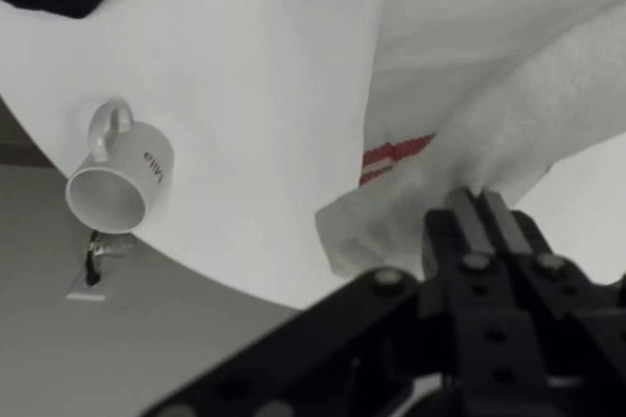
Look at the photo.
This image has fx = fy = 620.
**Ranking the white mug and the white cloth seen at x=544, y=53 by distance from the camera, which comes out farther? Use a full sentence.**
Given the white mug and the white cloth seen at x=544, y=53, the farther one from the lens is the white mug.

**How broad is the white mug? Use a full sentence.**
The estimated width of the white mug is 8.0 centimetres.

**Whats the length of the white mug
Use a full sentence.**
Physically, the white mug is about 12.0 centimetres in length.

